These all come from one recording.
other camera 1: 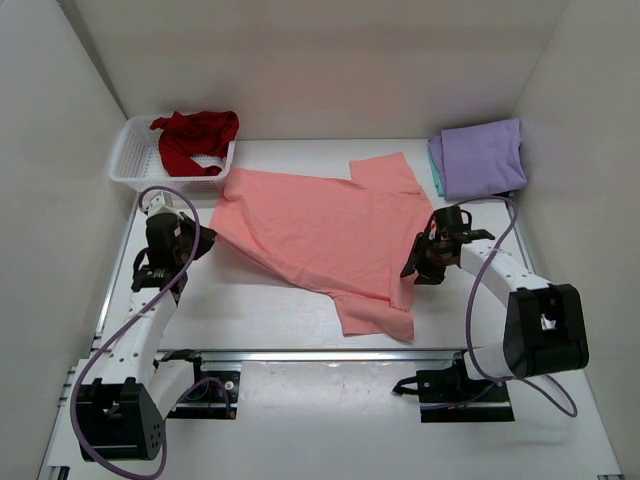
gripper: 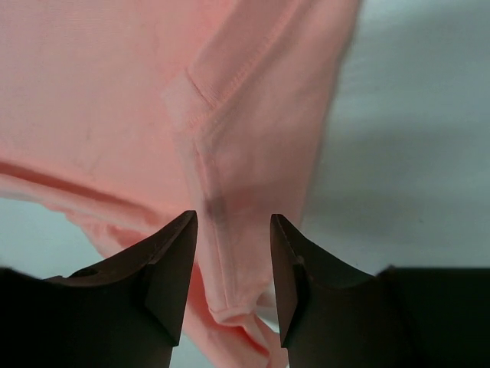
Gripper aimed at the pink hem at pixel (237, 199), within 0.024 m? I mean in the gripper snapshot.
yes
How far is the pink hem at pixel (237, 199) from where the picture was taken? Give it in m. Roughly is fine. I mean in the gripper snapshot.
0.17 m
